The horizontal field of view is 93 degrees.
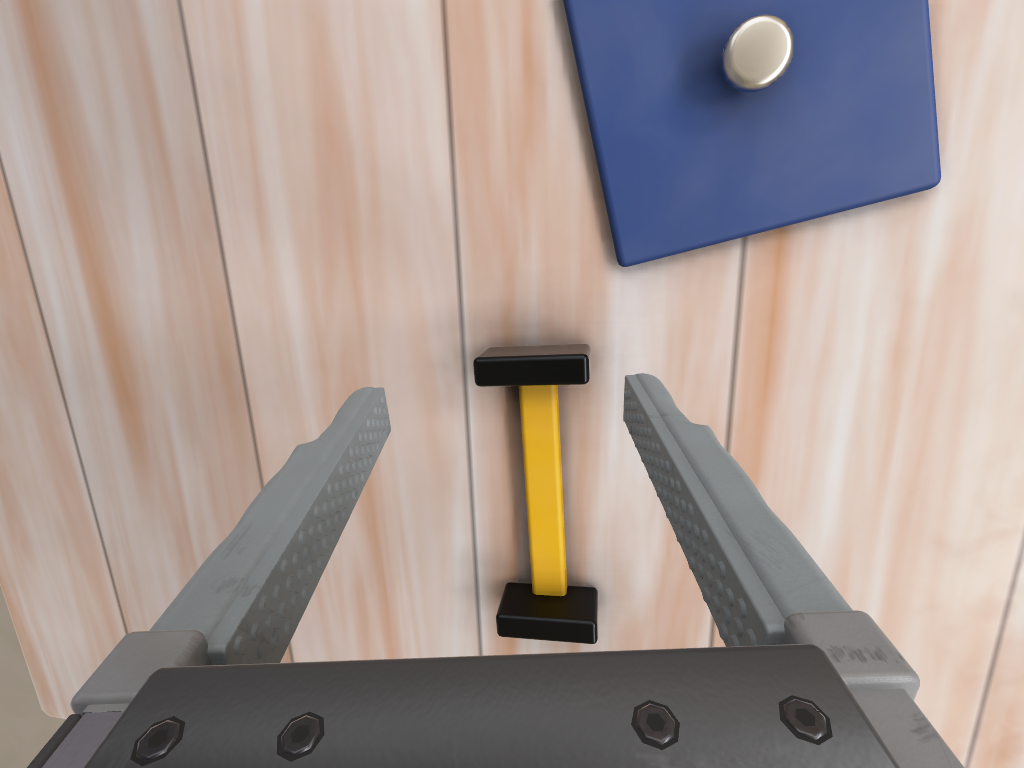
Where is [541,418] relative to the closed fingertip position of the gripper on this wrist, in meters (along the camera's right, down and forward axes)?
(0.018, 0.012, 0.089)

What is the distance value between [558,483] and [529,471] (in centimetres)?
1.7

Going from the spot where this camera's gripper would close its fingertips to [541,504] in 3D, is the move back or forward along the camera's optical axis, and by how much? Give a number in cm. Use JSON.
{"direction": "forward", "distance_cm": 10.1}

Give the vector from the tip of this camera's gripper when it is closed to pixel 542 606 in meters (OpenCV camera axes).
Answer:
(0.019, 0.118, 0.106)

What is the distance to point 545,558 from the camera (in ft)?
0.910

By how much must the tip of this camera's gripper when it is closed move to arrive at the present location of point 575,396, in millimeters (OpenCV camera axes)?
(37, 0, 95)

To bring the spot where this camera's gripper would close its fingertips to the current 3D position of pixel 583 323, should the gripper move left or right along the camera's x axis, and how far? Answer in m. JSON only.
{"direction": "right", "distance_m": 0.039}

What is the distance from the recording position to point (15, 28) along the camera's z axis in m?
0.269

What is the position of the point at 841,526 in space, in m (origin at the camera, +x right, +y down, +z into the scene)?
(0.172, 0.074, 0.254)

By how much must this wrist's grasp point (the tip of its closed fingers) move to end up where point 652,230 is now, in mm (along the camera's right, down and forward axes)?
(68, -78, 60)

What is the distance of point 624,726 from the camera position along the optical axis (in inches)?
1.98

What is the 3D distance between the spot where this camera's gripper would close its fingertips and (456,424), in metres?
0.117

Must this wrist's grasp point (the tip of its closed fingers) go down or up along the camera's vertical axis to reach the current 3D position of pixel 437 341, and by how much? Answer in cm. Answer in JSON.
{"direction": "up", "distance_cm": 3.0}

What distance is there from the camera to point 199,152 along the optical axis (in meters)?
0.268

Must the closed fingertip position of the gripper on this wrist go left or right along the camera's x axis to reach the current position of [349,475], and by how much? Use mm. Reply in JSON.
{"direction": "left", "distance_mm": 41}

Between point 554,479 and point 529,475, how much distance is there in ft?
0.045

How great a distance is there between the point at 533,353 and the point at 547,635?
15.5cm

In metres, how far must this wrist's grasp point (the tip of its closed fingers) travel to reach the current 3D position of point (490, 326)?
0.102

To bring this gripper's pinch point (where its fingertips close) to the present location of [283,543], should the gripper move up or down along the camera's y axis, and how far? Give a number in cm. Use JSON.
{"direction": "down", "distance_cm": 2.5}

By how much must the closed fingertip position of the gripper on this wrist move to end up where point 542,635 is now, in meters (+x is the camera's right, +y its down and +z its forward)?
(0.019, 0.131, 0.099)
